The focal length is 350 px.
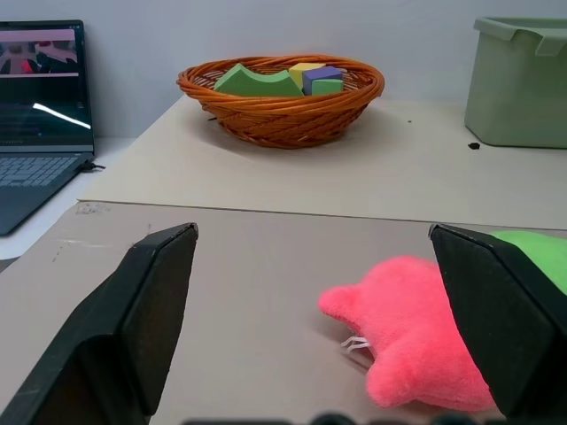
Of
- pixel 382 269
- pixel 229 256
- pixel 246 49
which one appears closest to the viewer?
pixel 382 269

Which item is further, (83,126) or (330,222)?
(83,126)

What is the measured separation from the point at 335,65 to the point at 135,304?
55.6cm

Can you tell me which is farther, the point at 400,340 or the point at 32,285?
the point at 32,285

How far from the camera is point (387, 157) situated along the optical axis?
43.6 cm

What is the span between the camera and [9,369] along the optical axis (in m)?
0.197

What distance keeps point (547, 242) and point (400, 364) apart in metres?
0.138

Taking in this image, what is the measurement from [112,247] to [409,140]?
0.394m

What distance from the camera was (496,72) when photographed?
0.421 metres

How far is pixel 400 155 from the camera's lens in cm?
44.2

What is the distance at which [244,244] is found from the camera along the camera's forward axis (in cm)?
29.2

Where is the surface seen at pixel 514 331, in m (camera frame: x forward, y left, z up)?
(0.067, -0.045, -0.023)

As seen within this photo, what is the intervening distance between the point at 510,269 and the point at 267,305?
0.185 m

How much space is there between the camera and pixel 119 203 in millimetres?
341

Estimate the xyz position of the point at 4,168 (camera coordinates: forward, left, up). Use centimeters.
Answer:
(57.2, 46.3, 7.4)

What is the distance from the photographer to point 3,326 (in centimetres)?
22.1

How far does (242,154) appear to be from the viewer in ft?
1.415

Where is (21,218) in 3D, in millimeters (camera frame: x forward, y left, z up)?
(447, 339, -7)

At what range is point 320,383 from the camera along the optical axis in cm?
19.2

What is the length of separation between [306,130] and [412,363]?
31.2 cm

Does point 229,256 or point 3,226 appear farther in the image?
point 3,226

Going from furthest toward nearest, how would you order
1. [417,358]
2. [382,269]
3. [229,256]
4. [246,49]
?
[246,49] → [229,256] → [382,269] → [417,358]

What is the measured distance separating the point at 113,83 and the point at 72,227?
431 mm
